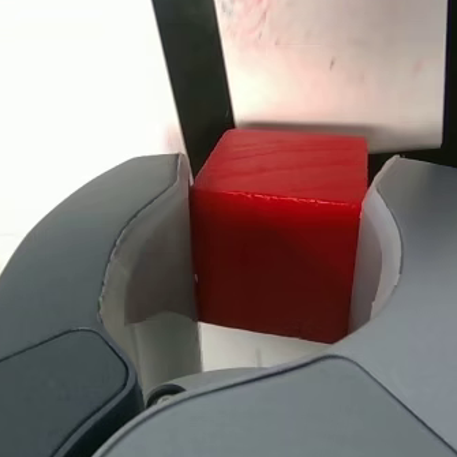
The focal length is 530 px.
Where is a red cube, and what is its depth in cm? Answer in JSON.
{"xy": [277, 233], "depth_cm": 12.0}
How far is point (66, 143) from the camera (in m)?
0.186
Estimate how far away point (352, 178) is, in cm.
12.2
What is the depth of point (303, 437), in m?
0.056
